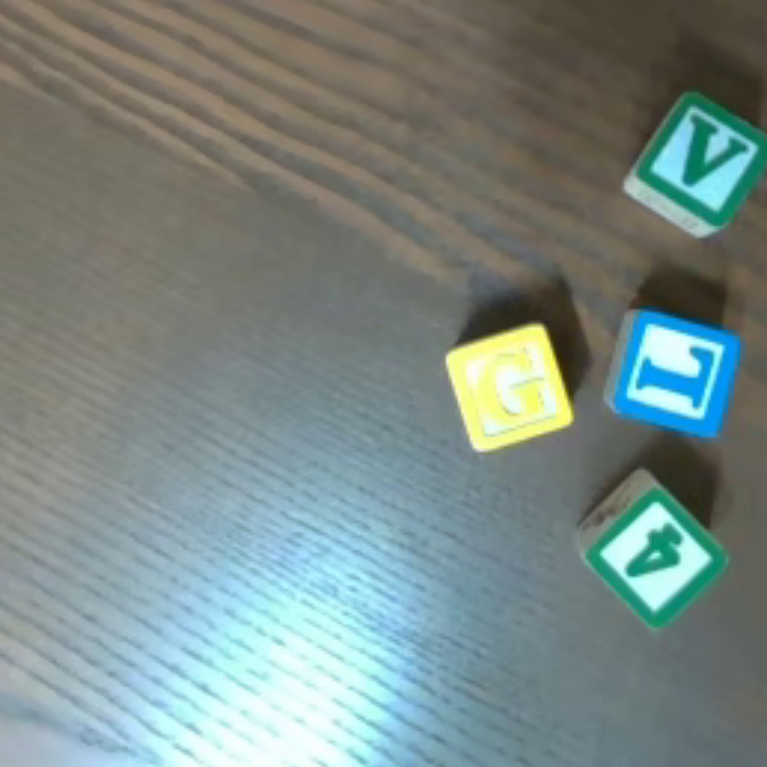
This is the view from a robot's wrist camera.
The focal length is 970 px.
grip width for the blue block at 673,367: 32 millimetres.
viewer distance to the yellow block at 503,367: 276 millimetres.
the yellow block at 503,367 est. width: 30 millimetres.
measured distance the blue block at 673,367 to the yellow block at 503,367: 47 millimetres.
